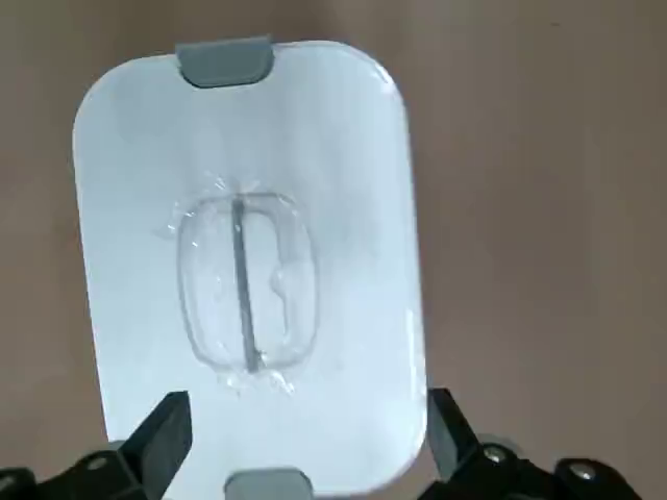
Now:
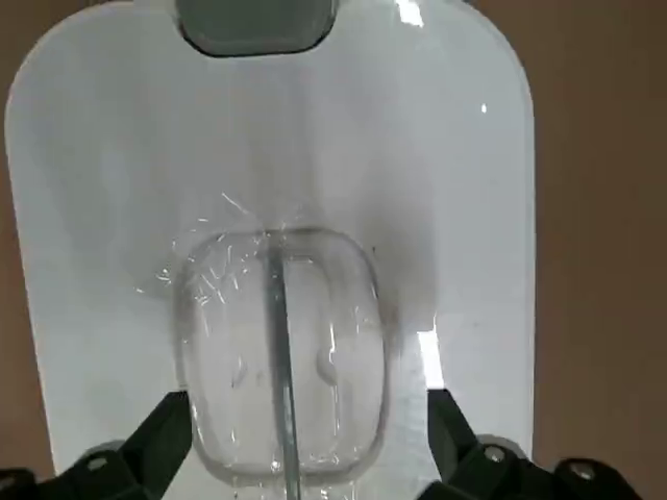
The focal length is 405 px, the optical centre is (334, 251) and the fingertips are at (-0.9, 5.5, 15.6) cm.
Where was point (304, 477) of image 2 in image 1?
[264, 366]
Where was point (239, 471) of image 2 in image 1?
[219, 363]
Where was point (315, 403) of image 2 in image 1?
[271, 310]
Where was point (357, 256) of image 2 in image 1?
[295, 211]
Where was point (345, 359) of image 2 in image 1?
[289, 282]
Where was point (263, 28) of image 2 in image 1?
[230, 70]
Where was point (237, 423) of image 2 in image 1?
[218, 327]
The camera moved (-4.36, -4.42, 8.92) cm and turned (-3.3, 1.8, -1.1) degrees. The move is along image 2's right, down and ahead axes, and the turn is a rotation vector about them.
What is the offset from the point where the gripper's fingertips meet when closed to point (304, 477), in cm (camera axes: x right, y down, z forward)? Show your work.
Match in image 1: (264, 366)
Lens distortion: small
Corrected for the turn = (264, 366) rotated by (3.3, -1.8, 1.1) degrees = (250, 340)
Shift in y = 340 - 477 = -137 px
Pixels from centre = 340 - 251 = 89 px
Depth = (focal length * move down - pixels from centre * move ahead) / shift = (405 * (-4.42) - 89 * 8.92) / (-137) = (-1790.1 - 793.88) / (-137) = -2583.98 / (-137) = 18.9 cm
Right of the camera = (x - centre x) * depth / focal length = (304 - 334) * 18.9 / 405 = -1.4 cm
Down from the camera = (y - centre y) * depth / focal length = (477 - 251) * 18.9 / 405 = 10.5 cm
Offset = (right, down, depth) - fingertips = (-1.4, 10.5, 18.9) - (-0.9, 5.5, 15.6) = (-0.5, 5.0, 3.3) cm
Would closing now pinch that exact spot? no
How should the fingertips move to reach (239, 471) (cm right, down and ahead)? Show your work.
Match in image 1: (219, 363)
Lens distortion: small
Corrected for the turn = (219, 363) rotated by (3.3, -1.8, 1.1) degrees = (205, 337)
Shift in y = 337 - 471 = -134 px
Pixels from centre = 337 - 251 = 86 px
Depth = (focal length * move down - pixels from centre * move ahead) / shift = (405 * (-4.42) - 86 * 8.92) / (-134) = (-1790.1 - 767.12) / (-134) = -2557.22 / (-134) = 19.1 cm
Right of the camera ≈ -4.6 cm
Down from the camera ≈ 10.5 cm
Offset = (right, down, depth) - fingertips = (-4.6, 10.5, 19.1) - (-0.9, 5.5, 15.6) = (-3.7, 5.0, 3.5) cm
Would closing now pinch that exact spot? no
